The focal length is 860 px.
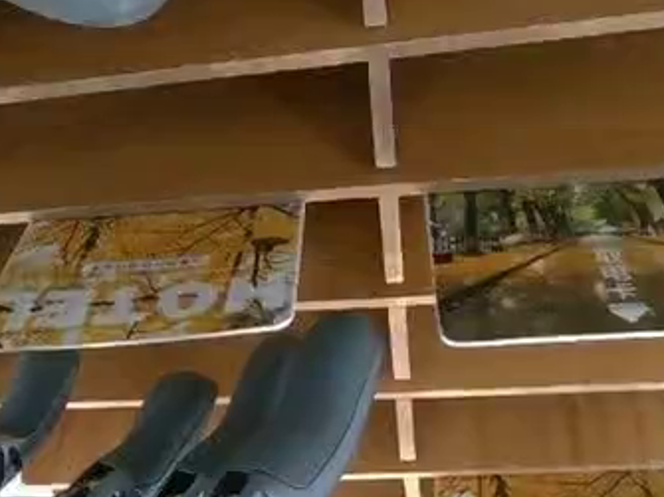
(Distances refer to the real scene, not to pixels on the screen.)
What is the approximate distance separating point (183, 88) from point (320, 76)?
0.028m

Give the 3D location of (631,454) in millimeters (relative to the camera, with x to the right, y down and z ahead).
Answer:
(65, 46, 198)

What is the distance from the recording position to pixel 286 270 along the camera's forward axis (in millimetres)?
141

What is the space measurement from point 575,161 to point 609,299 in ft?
0.105

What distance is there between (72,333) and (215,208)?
0.037 metres

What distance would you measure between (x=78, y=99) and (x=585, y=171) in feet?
0.330

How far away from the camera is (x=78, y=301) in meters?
0.139

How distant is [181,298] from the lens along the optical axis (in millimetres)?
138

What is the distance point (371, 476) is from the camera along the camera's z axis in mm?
201

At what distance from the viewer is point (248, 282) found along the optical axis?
139mm

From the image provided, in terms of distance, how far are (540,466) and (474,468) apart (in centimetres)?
1.4

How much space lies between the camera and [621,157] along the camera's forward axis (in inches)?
6.16

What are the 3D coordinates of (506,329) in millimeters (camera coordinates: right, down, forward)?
(25, 12, 130)

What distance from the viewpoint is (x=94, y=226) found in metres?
0.156

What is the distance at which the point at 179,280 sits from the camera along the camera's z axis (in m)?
0.142

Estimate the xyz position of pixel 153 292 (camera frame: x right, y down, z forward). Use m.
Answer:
(-0.030, 0.007, 0.140)

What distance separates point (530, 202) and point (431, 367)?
0.162 feet

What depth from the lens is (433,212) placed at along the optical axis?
6.05 inches
